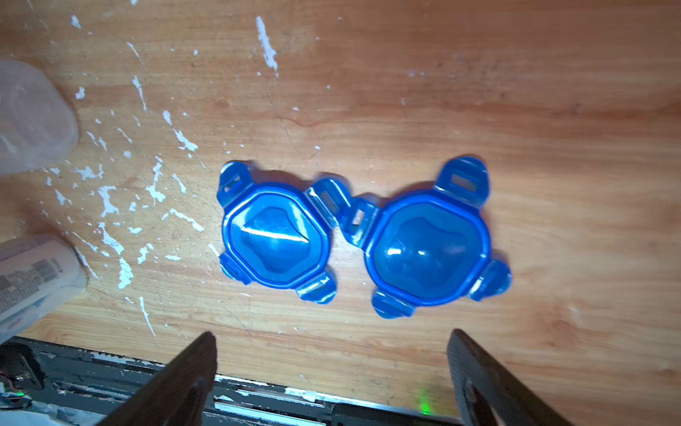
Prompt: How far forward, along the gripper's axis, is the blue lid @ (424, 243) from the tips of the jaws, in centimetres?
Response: 8

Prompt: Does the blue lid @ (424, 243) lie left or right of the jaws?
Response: right

